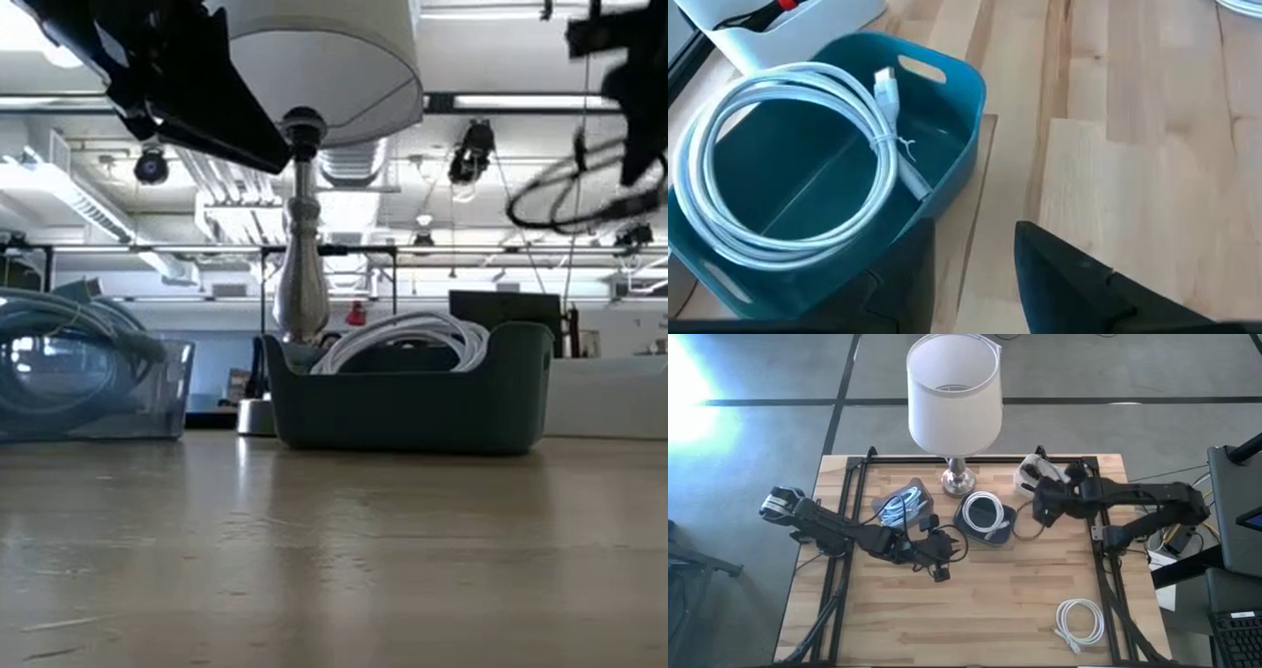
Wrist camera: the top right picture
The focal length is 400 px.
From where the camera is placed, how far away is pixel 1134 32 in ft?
1.25

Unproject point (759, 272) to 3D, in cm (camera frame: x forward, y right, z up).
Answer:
(26.6, -14.1, -7.3)

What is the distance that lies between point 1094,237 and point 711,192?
252mm

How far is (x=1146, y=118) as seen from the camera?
0.33 meters

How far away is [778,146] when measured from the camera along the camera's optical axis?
0.981 feet

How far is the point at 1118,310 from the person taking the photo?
0.205ft

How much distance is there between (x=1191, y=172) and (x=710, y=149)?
1.082 feet

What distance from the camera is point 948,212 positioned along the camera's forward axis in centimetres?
30.5

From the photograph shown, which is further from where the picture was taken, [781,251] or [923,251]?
[781,251]

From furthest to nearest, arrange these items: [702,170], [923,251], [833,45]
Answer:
[833,45] > [702,170] > [923,251]

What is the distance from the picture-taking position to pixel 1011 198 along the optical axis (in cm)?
30.4

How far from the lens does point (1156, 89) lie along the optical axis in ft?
1.12

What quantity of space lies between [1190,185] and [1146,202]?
0.112ft

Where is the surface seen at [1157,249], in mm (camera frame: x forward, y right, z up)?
(270, 125, -54)

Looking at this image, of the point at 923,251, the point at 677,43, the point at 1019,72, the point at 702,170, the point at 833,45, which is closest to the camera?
the point at 923,251

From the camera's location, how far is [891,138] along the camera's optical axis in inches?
11.16

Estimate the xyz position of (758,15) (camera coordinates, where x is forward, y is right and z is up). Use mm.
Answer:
(427, -228, 168)

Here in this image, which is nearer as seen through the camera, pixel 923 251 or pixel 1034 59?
pixel 923 251

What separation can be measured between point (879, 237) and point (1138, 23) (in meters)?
0.31

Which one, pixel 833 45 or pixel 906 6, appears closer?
pixel 833 45

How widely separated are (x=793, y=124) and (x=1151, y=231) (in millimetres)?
270

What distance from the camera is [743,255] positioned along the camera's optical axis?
0.24 m

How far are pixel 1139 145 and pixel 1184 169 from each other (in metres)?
0.04
